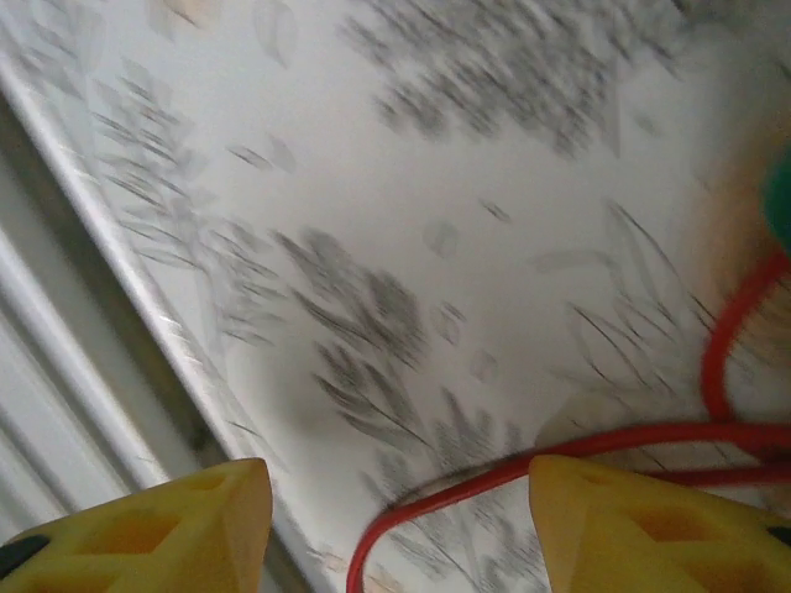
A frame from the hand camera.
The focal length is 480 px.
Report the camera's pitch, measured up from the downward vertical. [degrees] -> 28
